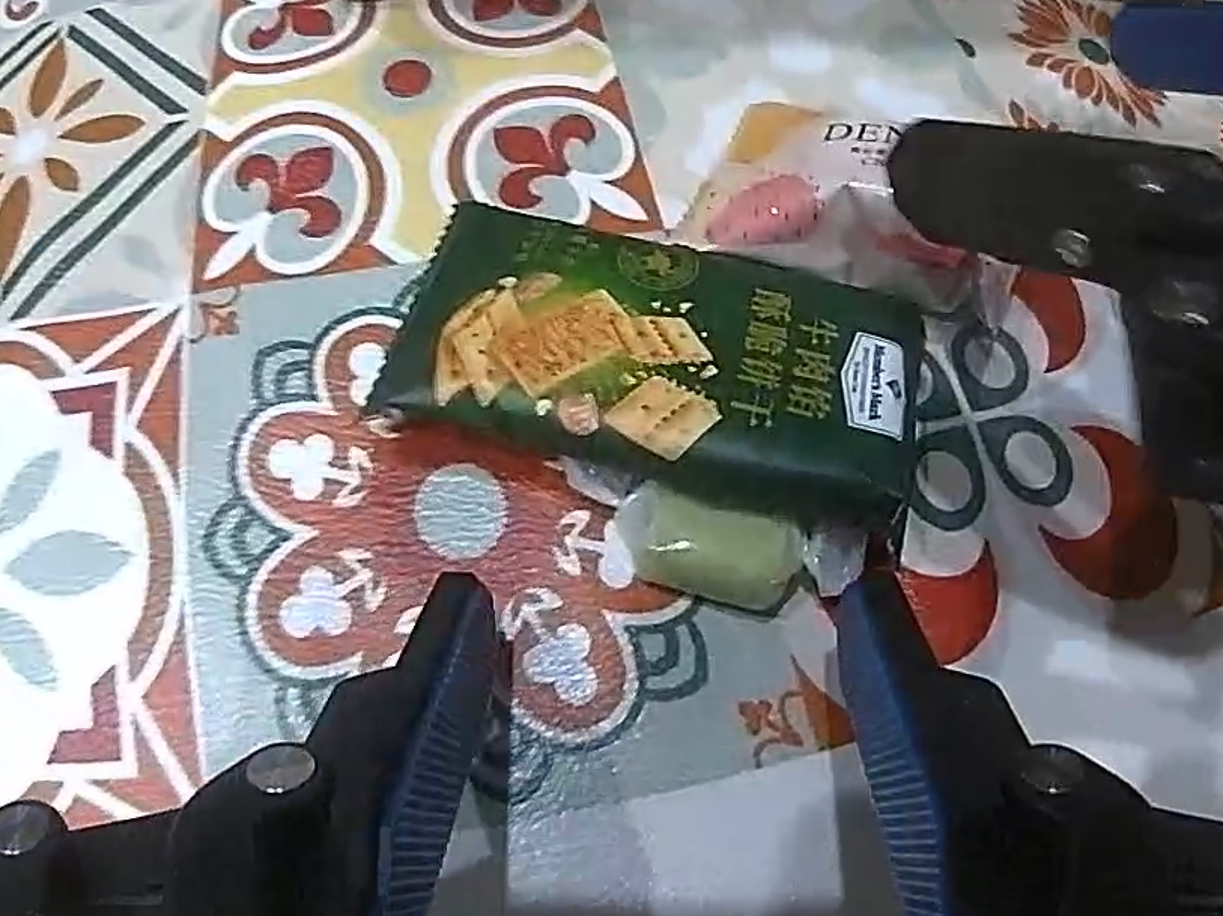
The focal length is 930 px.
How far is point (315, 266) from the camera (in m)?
0.163
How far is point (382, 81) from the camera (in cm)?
18.7
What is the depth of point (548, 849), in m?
0.118
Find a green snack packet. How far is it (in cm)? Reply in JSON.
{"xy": [755, 387], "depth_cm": 14.0}
